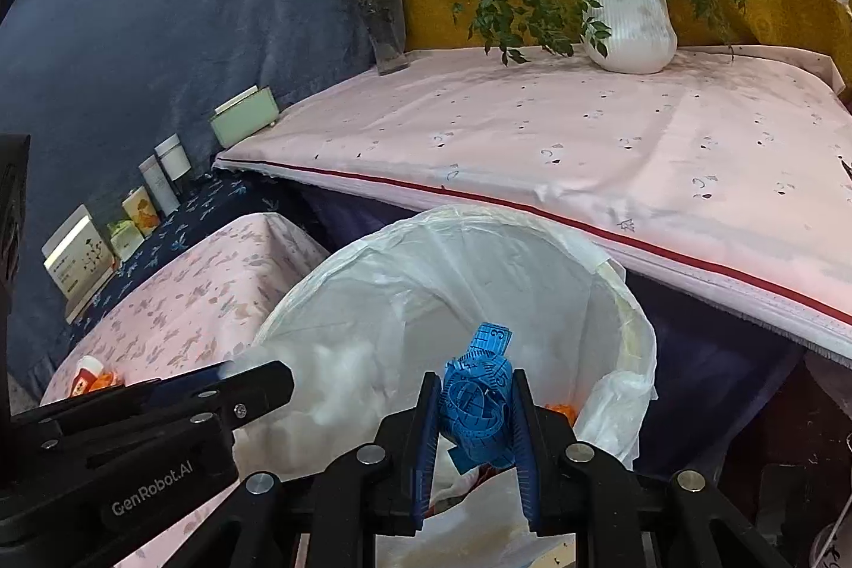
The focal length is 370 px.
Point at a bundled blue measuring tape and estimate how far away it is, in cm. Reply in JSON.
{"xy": [478, 380], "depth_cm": 11.1}
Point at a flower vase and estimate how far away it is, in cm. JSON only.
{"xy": [382, 7], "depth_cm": 81.7}
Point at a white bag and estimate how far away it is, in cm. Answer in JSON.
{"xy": [399, 303], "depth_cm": 31.9}
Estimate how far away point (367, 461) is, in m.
0.075
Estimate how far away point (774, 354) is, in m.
0.316
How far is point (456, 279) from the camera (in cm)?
31.4
